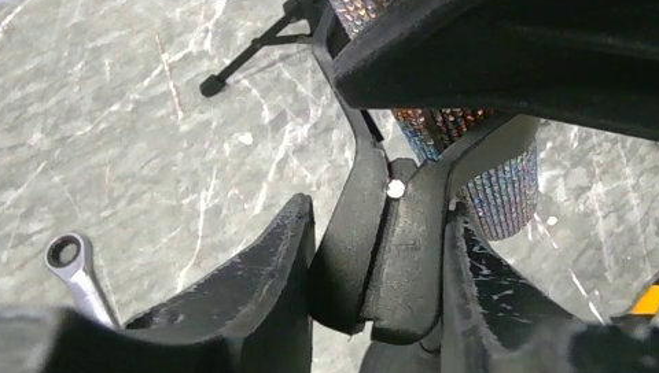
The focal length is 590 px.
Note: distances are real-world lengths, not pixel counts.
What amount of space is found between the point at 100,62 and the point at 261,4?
15.8 centimetres

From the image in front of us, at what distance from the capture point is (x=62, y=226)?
1.676ft

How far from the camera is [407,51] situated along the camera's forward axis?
0.090 metres

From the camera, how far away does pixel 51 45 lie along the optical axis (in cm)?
59.8

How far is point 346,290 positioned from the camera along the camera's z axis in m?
0.122

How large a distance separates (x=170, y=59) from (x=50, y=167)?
0.138m

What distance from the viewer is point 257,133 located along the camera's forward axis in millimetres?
516

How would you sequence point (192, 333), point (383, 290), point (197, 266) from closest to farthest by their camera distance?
point (192, 333) → point (383, 290) → point (197, 266)

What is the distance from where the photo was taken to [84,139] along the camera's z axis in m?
0.544

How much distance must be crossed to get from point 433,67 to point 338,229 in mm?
45

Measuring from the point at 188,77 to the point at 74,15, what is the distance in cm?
15.2

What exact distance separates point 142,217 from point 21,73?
210mm

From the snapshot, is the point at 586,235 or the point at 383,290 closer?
the point at 383,290

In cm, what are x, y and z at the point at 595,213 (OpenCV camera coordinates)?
(20.2, 2.1, 43.2)

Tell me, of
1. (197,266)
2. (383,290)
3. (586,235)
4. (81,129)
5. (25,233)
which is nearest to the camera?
(383,290)

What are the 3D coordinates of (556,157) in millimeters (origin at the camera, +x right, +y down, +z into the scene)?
(182, -23, 456)

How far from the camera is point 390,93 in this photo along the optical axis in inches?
4.05

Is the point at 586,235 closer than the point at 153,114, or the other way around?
the point at 586,235

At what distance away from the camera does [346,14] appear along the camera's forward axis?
10.2 cm

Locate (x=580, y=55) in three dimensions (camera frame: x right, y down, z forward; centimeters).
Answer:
(4.0, -2.1, 8.9)

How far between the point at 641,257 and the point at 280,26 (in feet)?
1.110

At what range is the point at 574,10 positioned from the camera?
76 millimetres
